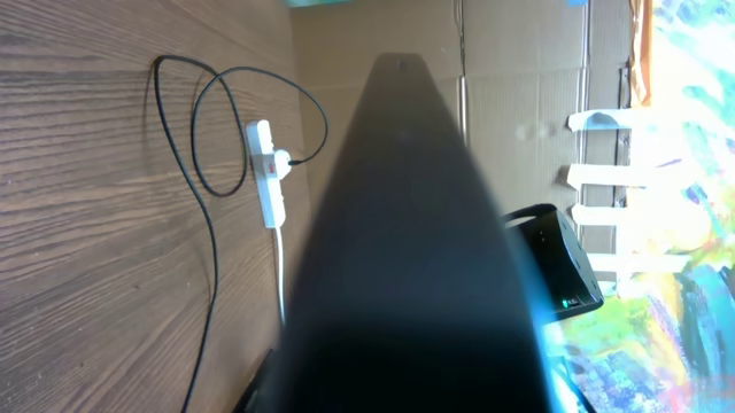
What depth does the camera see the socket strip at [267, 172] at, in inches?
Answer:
27.0
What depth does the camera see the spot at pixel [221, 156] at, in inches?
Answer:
22.6
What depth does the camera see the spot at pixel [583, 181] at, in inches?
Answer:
39.1
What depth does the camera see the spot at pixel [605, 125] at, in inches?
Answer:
37.7
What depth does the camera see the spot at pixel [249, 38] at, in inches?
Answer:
27.8
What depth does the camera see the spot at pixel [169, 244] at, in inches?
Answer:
17.2
